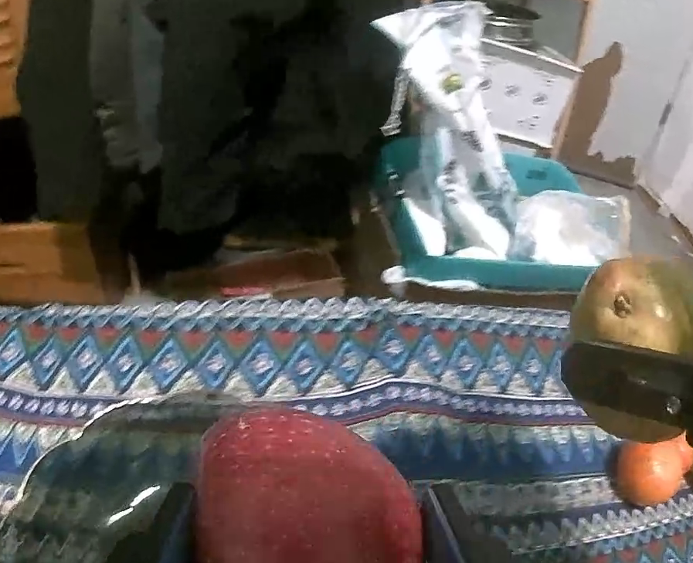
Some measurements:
The spot at 472,431 has a depth from the camera of thirty-four centimetres.
The spot at 136,354 has a depth from the camera of thirty-five centimetres.
The spot at 266,521 has a depth from the camera of eight centimetres.
The spot at 134,128 has a depth from the camera of fifty centimetres.
The spot at 558,371 has a depth from the camera of forty-one centimetres.
